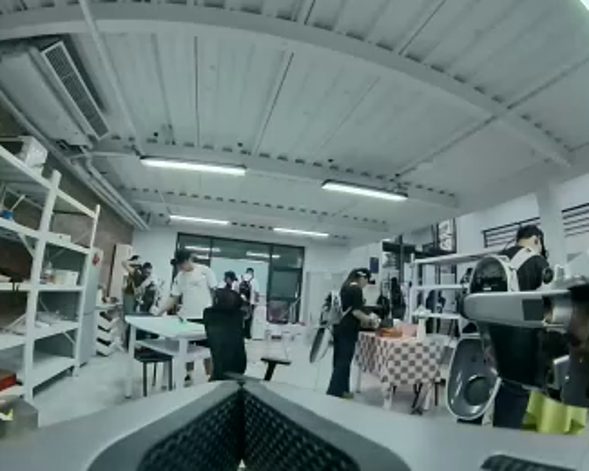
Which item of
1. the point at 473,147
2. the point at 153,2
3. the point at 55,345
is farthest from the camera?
the point at 473,147

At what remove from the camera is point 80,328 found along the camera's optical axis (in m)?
2.380

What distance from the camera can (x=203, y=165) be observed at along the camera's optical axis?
113.97 inches

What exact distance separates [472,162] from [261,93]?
2.782m

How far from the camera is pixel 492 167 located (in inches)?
132.47

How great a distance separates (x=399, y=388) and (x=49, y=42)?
5027mm

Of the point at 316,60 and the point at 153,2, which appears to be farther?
the point at 316,60

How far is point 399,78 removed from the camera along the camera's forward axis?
1852 mm

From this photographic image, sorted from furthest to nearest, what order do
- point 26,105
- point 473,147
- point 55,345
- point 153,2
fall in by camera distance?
point 473,147
point 55,345
point 26,105
point 153,2

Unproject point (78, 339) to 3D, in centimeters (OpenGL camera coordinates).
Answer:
(-236.4, -117.0, -234.7)

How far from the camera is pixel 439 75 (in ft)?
6.353

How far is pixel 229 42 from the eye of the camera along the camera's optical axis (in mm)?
1759

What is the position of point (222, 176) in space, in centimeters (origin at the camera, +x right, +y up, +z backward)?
(-111.8, 93.7, -414.6)

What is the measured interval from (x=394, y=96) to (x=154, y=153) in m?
2.746

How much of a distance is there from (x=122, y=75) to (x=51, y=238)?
159.4 centimetres

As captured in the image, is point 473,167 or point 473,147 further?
point 473,167

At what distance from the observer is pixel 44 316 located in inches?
74.62

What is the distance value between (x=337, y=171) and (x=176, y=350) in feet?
9.877

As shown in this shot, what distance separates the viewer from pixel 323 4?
1.471 meters

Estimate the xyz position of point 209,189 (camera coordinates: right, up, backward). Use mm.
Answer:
(-1495, 837, -4673)

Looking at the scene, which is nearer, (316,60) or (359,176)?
(316,60)

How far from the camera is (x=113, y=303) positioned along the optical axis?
3708mm

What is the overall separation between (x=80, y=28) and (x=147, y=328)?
2.354 metres
